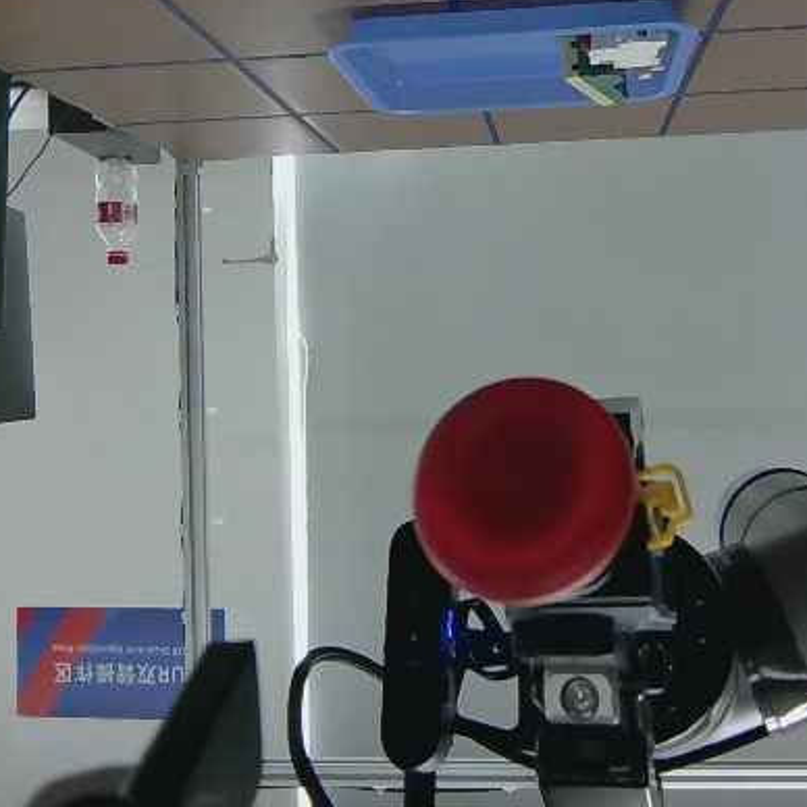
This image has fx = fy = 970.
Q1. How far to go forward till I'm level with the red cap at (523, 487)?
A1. 0.053 meters.

